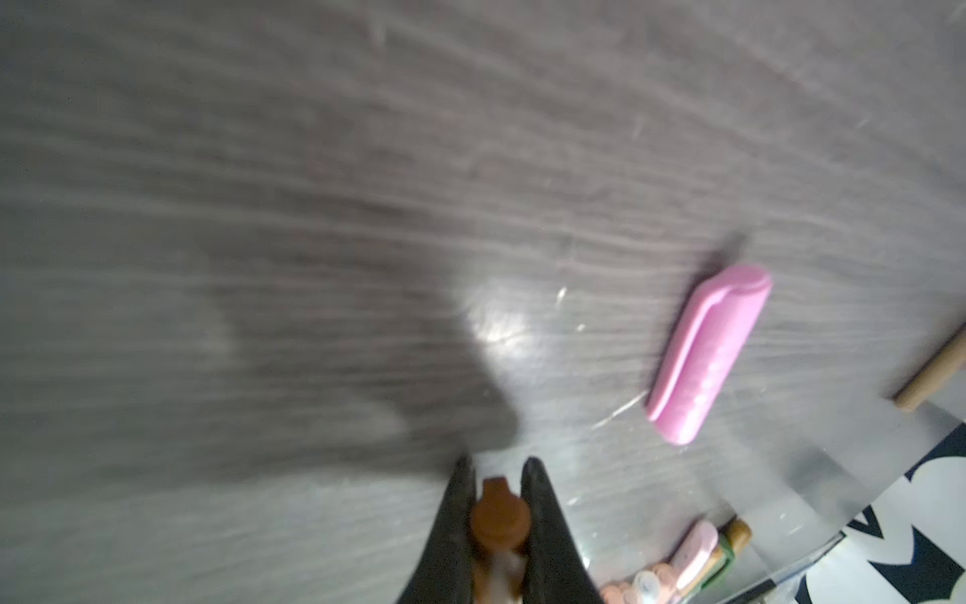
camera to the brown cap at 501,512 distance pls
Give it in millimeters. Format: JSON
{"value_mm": 72}
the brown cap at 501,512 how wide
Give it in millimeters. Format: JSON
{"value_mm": 13}
